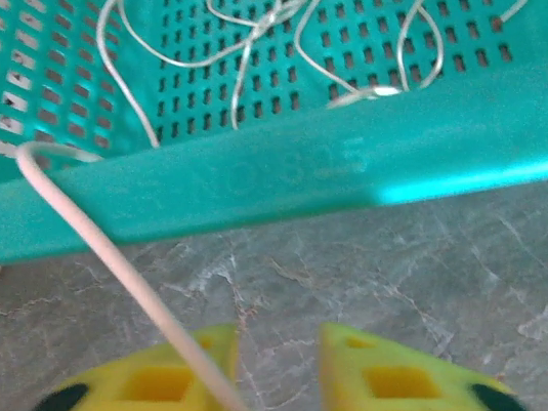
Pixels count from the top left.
What's the 3D distance the surface at (241, 42) to the teal basket @ (354, 164), in cm? Approximately 16.8cm.
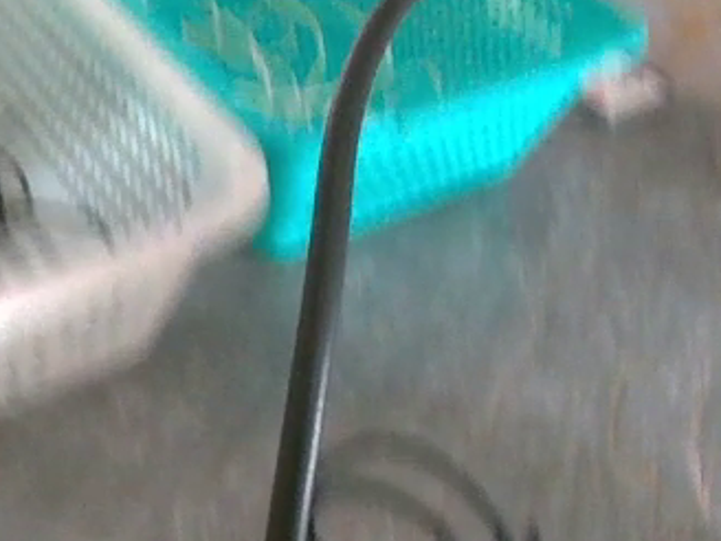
What's the 3D distance the surface at (678, 478) to the surface at (67, 498), in cm? Approximately 26.5cm.
